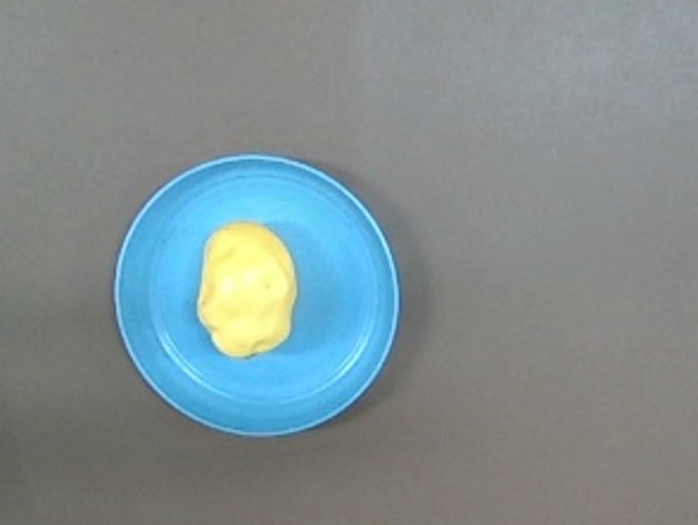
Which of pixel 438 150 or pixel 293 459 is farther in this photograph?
pixel 293 459

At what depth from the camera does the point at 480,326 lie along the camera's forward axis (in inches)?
26.18

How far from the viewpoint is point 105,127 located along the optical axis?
2.237 feet

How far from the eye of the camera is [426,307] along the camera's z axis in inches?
26.31

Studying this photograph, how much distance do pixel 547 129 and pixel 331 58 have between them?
0.160 m

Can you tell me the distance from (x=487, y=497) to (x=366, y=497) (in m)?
0.091

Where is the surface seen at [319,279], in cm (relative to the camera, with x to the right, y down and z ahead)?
(-2.0, 1.2, 66.7)

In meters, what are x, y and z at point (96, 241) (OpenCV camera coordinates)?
(-0.181, -0.015, 0.694)

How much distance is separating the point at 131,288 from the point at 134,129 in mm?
113

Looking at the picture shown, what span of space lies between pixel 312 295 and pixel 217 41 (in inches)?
7.51

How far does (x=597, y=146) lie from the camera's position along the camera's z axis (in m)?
0.638

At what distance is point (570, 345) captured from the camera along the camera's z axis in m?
0.658

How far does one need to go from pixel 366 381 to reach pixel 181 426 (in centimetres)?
15.0

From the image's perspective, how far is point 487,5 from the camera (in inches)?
25.03

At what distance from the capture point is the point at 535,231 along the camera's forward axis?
65.1 centimetres

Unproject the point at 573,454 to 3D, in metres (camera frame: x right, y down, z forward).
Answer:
(0.167, 0.143, 0.668)

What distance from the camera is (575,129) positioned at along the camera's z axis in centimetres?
63.8

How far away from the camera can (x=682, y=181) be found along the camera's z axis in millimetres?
633

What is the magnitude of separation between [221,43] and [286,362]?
230mm
